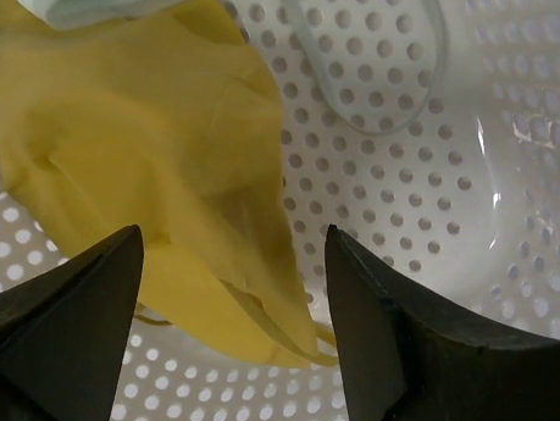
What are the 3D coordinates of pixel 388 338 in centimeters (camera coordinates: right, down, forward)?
(1.8, 2.1, 8.1)

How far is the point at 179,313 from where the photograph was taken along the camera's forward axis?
21.4cm

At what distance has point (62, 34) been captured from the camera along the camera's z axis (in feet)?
0.583

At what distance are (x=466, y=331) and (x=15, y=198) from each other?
0.661 feet

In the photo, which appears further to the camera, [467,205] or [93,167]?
[467,205]

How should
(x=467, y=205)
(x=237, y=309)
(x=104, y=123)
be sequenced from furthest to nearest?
(x=467, y=205), (x=237, y=309), (x=104, y=123)

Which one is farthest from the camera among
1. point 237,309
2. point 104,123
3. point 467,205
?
point 467,205

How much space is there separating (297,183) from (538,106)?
0.339 ft

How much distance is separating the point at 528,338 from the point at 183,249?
143 millimetres

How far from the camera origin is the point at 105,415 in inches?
4.48

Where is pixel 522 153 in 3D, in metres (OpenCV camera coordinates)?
(0.093, -0.022, 0.188)

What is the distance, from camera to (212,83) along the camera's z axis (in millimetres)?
175

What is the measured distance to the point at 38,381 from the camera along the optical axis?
7.7 cm

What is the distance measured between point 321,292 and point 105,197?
11.5cm

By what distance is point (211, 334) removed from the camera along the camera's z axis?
210mm

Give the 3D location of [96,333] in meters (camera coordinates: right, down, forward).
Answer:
(-0.041, 0.027, 0.106)

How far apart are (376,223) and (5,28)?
7.18 inches

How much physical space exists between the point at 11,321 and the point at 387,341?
2.41 inches

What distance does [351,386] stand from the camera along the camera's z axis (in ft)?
0.369

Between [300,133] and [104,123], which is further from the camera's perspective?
[300,133]

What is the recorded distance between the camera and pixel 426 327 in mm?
76

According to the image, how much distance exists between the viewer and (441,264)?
0.227m

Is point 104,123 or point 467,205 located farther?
point 467,205
